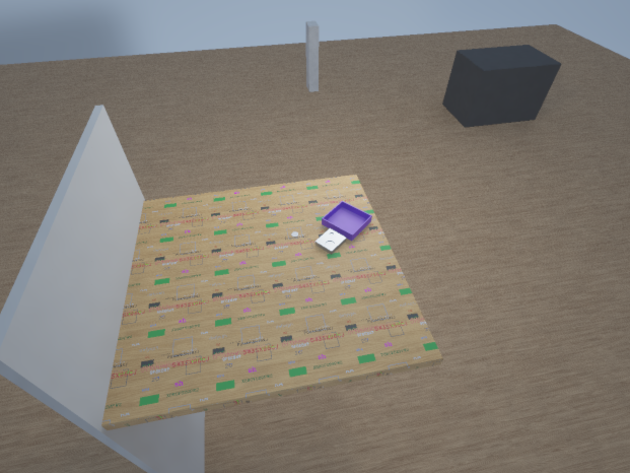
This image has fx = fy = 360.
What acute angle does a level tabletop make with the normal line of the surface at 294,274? 90°
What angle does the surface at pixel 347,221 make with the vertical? 90°
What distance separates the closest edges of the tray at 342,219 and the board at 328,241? 1.1 cm
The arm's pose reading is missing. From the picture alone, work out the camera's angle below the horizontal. 46°
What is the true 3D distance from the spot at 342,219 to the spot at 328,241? 11.1 cm
